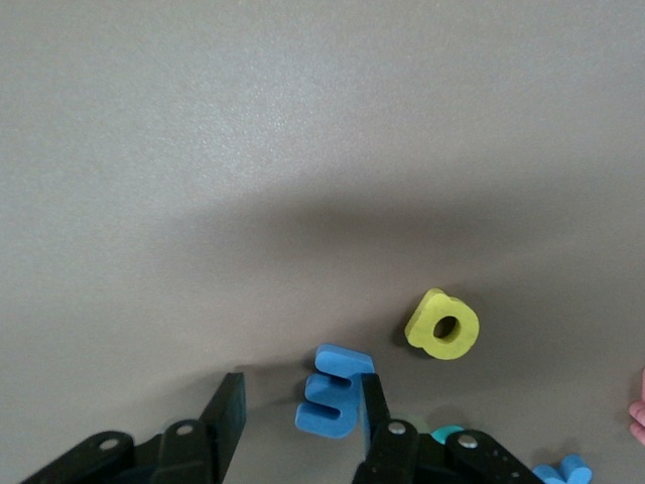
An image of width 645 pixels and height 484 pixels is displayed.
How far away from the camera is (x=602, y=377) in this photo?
165mm

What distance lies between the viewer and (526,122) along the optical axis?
0.479 ft

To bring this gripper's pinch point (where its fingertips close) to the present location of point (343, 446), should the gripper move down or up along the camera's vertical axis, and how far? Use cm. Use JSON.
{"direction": "down", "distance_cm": 2.5}

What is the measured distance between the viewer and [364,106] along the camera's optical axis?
0.474 ft

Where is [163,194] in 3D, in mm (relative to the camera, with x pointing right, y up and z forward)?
(-62, 20, 149)

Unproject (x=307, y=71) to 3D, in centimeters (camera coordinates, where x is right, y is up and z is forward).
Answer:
(-0.6, 6.4, 14.2)

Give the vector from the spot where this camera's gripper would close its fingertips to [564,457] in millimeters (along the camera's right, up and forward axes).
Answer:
(117, -31, 8)

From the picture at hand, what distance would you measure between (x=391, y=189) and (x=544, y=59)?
73 mm

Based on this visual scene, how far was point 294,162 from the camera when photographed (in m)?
0.148

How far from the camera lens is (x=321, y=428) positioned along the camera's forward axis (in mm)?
160

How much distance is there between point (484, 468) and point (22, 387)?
0.180 meters

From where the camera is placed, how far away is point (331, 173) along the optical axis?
149 mm

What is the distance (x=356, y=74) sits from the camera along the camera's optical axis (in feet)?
0.467

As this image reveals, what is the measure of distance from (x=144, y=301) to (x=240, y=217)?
2.07 inches

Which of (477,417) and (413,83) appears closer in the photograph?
(413,83)

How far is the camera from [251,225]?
0.152 m

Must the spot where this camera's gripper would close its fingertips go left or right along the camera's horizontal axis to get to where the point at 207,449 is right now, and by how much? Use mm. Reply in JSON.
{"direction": "left", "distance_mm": 22}

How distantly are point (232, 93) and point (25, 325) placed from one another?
0.126 metres

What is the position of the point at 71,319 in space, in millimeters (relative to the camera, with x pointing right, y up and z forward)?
(-104, -30, 158)

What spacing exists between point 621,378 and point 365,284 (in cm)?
11.8

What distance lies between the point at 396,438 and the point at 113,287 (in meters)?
0.121

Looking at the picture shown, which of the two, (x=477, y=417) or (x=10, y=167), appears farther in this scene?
(x=477, y=417)

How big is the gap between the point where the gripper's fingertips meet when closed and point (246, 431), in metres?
0.030

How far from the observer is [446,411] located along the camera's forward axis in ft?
0.549
